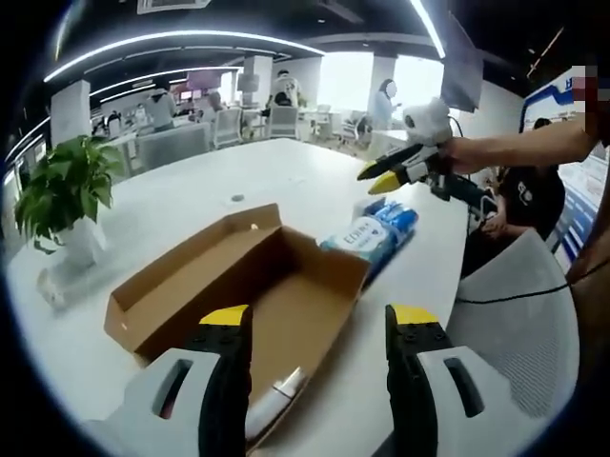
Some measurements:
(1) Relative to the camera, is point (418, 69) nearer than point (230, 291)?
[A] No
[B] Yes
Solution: A
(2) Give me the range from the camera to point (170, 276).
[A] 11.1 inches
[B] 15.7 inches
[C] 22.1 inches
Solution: A
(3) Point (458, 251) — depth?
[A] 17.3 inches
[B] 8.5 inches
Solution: A
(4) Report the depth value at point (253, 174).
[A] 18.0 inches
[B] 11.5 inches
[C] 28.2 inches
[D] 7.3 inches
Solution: C
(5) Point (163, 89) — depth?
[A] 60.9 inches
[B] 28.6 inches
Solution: A
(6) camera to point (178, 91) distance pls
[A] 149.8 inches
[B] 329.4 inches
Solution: A
